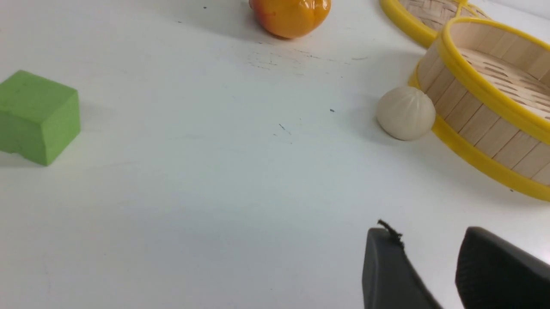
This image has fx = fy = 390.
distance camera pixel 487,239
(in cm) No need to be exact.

roughly 11 cm

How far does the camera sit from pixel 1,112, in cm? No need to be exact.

roughly 20 cm

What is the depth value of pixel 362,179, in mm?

roughly 300 mm

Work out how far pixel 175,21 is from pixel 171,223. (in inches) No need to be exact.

roughly 9 in

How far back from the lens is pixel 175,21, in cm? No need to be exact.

roughly 37 cm

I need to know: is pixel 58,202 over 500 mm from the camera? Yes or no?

no

